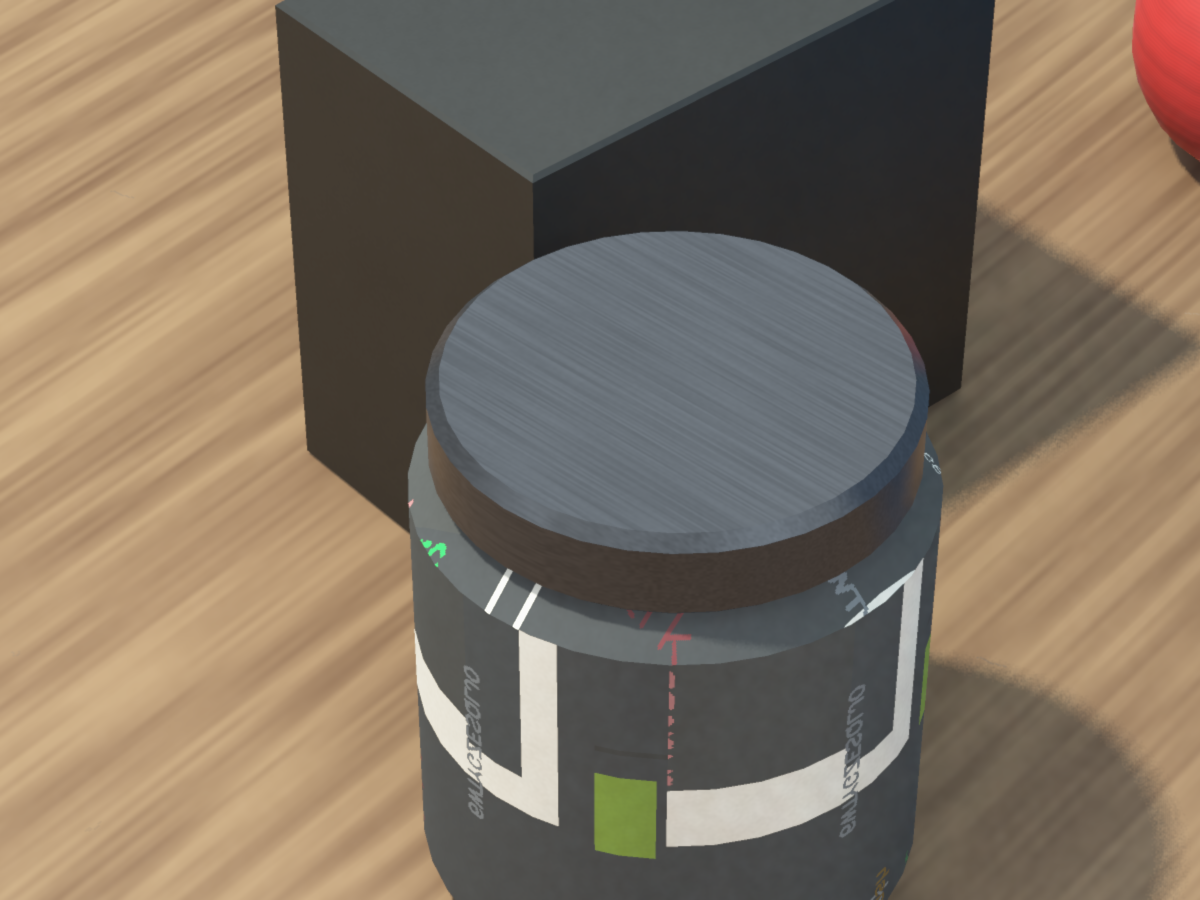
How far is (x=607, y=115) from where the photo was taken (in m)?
0.54

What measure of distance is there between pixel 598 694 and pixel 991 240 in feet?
0.73

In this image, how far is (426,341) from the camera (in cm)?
57.5

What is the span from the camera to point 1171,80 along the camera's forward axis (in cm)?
66.9

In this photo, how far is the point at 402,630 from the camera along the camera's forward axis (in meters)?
0.59

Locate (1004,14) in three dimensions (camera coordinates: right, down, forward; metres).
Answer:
(0.087, -0.094, 0.739)

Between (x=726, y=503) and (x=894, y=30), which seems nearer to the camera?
(x=726, y=503)

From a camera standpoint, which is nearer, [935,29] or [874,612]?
[874,612]

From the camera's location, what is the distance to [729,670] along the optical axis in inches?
18.86

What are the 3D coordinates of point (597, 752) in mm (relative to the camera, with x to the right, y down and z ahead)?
(0, 43, 491)

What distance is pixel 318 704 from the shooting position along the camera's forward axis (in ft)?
1.90

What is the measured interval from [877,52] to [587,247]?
3.14 inches

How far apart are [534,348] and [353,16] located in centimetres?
8.9

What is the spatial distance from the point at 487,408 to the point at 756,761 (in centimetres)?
6.4

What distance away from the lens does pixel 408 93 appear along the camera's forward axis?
54.5 centimetres

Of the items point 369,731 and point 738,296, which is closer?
point 738,296

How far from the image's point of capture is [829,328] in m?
0.50

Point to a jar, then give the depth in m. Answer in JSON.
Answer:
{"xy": [673, 579], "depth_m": 0.471}
